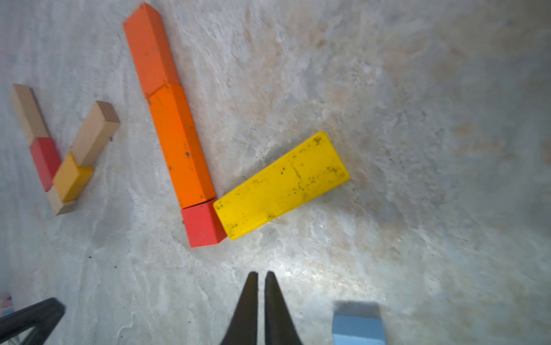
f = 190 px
### How far is it from the fingertips to the amber block at x=71, y=176?
a: 25.4cm
b: 13.6cm
c: 3.9cm
d: 7.3cm
a

### How far is it from the fingertips to the yellow block at x=281, y=185?
a: 2.9cm
b: 5.2cm
b

### How far is it from the fingertips to the tan bar at x=95, y=134?
a: 10.5cm
b: 15.0cm
c: 21.4cm
c

### How far is it from the fingertips to the red bar at x=44, y=162?
a: 31.5cm
b: 17.9cm
a

